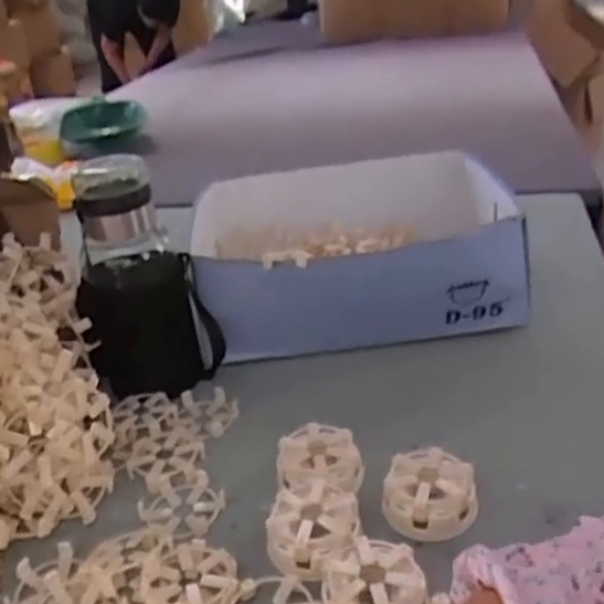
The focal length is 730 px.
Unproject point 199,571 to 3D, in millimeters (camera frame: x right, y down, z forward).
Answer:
(-69, 182, 493)

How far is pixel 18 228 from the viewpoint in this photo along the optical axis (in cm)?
73.9

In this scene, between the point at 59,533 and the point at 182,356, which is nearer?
the point at 59,533

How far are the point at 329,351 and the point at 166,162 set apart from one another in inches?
37.09

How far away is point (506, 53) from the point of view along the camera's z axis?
2.183 meters

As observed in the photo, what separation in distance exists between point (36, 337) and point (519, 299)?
1.471 feet

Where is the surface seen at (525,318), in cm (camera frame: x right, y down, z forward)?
(22.3, 1.7, 73.4)

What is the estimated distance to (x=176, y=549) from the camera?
1.644 ft

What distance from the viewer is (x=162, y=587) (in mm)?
474

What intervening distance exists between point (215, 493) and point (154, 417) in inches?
4.39

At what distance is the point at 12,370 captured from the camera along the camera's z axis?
54.9 cm

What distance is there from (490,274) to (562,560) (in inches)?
14.80

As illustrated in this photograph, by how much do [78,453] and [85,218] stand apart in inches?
8.45

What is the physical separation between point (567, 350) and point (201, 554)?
45.0 cm

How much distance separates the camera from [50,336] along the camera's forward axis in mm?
580

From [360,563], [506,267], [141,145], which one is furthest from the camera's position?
[141,145]

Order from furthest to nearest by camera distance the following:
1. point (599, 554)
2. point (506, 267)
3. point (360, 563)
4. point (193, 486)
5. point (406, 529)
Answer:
point (506, 267) → point (193, 486) → point (406, 529) → point (360, 563) → point (599, 554)

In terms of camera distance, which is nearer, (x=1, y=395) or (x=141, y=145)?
(x=1, y=395)

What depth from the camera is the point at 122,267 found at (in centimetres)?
65.7

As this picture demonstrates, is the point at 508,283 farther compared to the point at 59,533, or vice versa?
the point at 508,283

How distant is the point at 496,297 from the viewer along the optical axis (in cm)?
70.8

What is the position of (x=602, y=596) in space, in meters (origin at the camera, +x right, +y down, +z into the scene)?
(0.137, 0.135, 0.335)

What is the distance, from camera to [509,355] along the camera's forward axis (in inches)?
29.73
